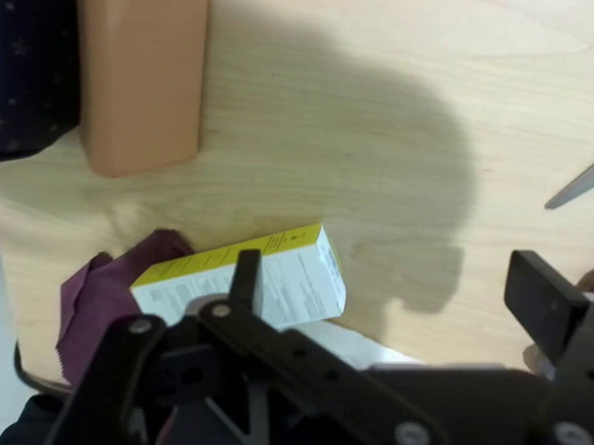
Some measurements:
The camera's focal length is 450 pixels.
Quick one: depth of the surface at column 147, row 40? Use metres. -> The depth is 0.220 metres.
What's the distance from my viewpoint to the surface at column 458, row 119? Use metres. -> It's roughly 0.243 metres from the lens.
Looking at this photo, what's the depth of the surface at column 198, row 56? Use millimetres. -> 245 millimetres from the camera.
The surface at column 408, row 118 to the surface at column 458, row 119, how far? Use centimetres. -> It comes to 2.7 centimetres.
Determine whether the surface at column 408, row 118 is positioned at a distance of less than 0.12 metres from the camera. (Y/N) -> N
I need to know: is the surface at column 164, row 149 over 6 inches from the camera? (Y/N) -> Y
